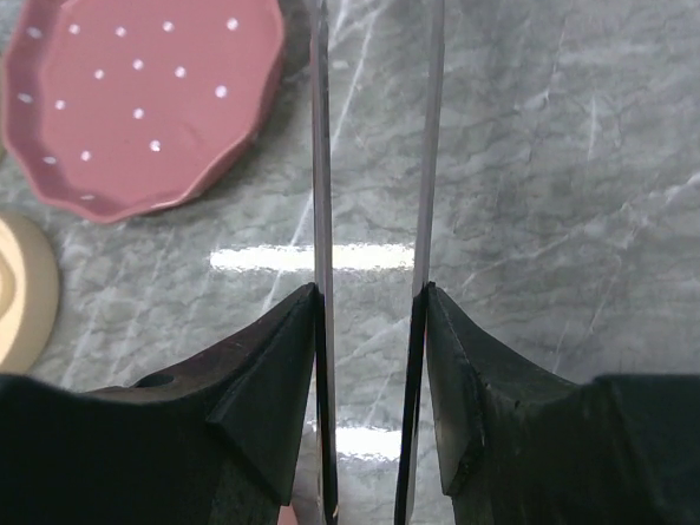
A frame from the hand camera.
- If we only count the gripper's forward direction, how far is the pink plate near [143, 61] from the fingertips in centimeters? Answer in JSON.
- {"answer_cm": 17.8}
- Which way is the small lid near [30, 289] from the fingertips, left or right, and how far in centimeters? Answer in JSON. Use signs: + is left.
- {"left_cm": 20.4}
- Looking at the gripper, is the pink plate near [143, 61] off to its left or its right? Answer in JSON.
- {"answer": "left"}
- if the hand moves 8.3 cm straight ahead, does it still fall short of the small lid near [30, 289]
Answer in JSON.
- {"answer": false}
